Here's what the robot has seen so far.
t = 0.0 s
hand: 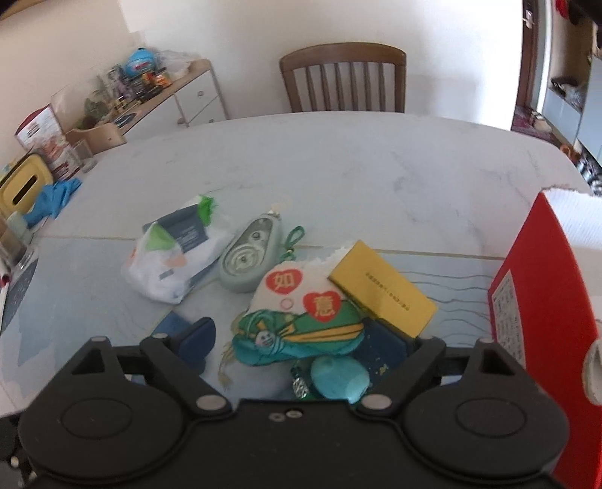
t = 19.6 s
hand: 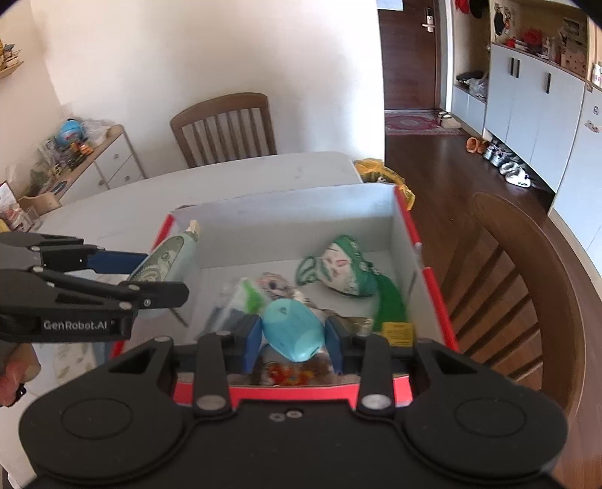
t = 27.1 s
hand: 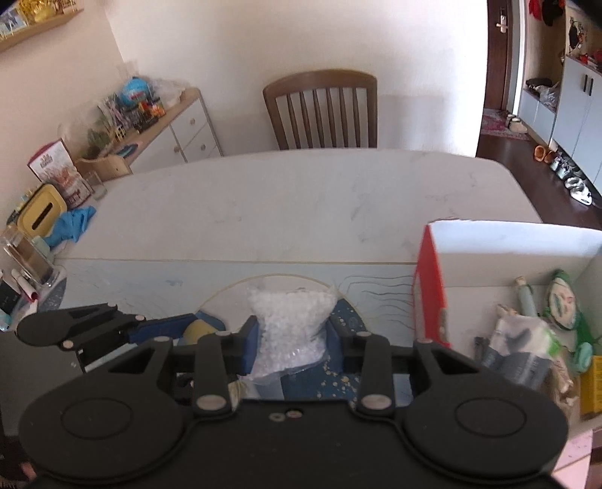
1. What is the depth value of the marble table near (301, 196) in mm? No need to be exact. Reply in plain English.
The marble table near (301, 196) has a depth from the camera of 450 mm.
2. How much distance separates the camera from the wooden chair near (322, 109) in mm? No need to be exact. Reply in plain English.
In this image, the depth of the wooden chair near (322, 109) is roughly 1015 mm.
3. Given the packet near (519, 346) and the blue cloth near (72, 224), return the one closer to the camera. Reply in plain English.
Looking at the packet near (519, 346) and the blue cloth near (72, 224), the camera sits closer to the packet.
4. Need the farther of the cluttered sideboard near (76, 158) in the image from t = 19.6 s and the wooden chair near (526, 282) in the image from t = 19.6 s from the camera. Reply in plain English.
Of the cluttered sideboard near (76, 158) in the image from t = 19.6 s and the wooden chair near (526, 282) in the image from t = 19.6 s, the one farther from the camera is the cluttered sideboard.
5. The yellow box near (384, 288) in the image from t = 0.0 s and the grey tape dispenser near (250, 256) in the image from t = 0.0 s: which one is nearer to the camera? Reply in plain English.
The yellow box near (384, 288) in the image from t = 0.0 s and the grey tape dispenser near (250, 256) in the image from t = 0.0 s differ in depth, and the closer of them is the yellow box.
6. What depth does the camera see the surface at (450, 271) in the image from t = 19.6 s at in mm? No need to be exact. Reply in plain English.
The camera depth at the surface at (450, 271) in the image from t = 19.6 s is 539 mm.
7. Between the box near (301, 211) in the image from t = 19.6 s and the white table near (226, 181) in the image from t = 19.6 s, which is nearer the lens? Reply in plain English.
Comparing how far the white table near (226, 181) in the image from t = 19.6 s and the box near (301, 211) in the image from t = 19.6 s are from the camera, the nearer is the box.
